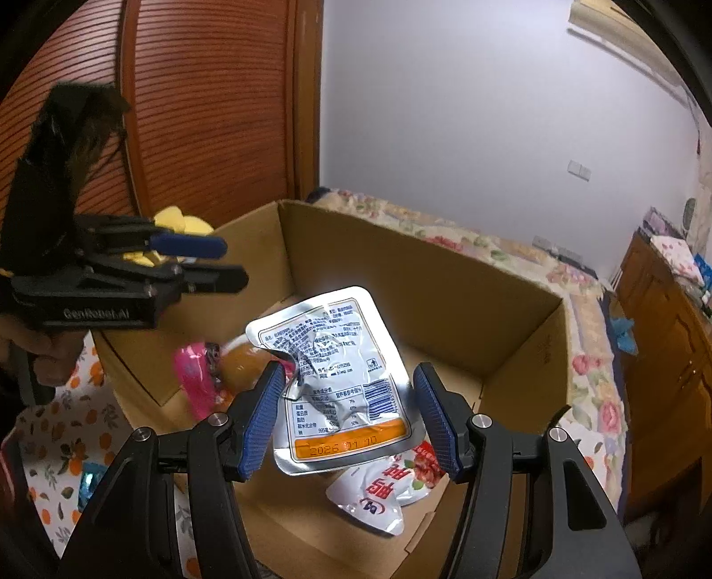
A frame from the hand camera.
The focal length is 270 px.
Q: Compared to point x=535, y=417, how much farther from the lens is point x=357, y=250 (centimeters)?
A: About 13.8 centimeters.
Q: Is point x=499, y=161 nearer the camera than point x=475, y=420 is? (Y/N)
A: N.
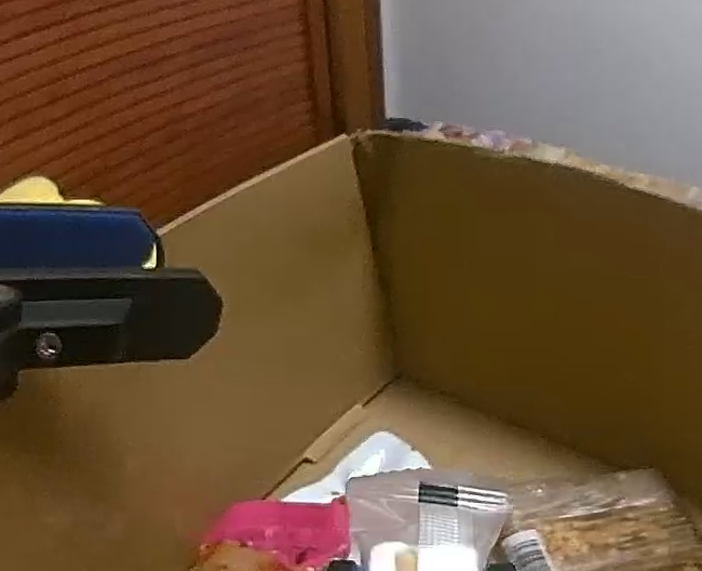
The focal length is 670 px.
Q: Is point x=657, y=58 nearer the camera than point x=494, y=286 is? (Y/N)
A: N.
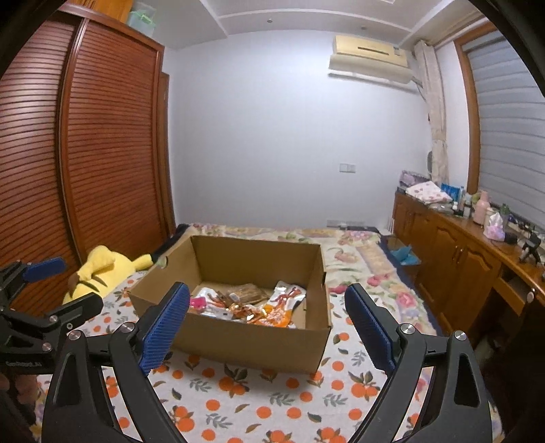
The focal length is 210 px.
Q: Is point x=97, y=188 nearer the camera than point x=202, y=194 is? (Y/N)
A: Y.
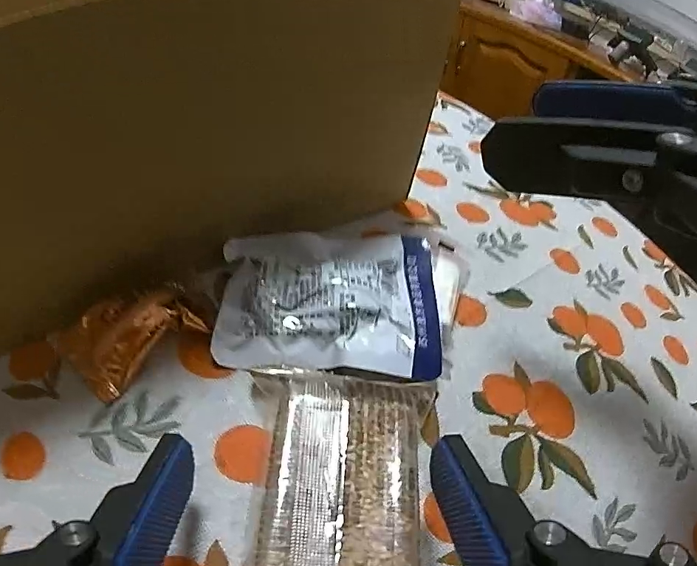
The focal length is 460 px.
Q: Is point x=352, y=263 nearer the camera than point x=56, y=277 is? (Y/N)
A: N.
